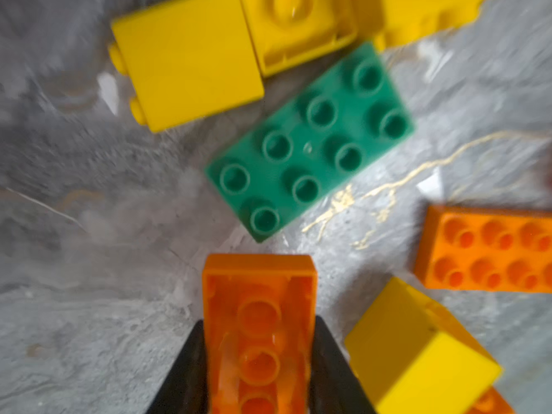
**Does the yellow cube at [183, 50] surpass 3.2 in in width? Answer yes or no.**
No.

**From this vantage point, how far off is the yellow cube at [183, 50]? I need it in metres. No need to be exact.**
0.08 m.

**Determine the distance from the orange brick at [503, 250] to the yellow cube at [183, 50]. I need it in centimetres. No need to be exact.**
14 cm.

